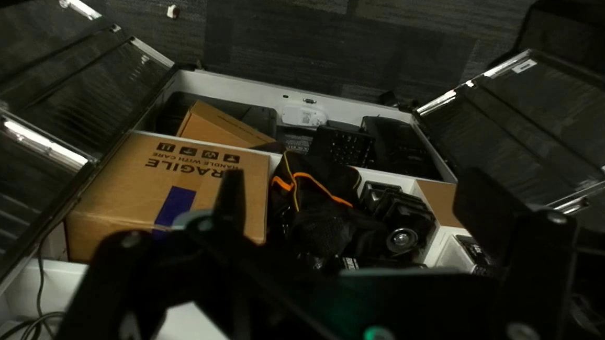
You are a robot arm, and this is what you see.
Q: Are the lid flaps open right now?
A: Yes, the flaps are folded open on both sides.
Q: Is the cardboard box located at <120, 184> less than 100 cm from the camera? (yes/no)
A: yes
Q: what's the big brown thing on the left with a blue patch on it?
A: a cardboard box
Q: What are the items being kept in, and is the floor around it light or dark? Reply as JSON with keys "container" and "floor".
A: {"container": "open white bin with folding lid flaps", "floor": "dark"}
Q: Between point <428, 193> and the dark carpeted floor located at <281, 32>, what's closest to the camera? Answer in a sentence.
A: Of point <428, 193> and the dark carpeted floor located at <281, 32>, nearest the camera position is point <428, 193>.
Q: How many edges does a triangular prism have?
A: nine edges
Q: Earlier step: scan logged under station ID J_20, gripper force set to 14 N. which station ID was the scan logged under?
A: The scan was logged under station ID J_20.
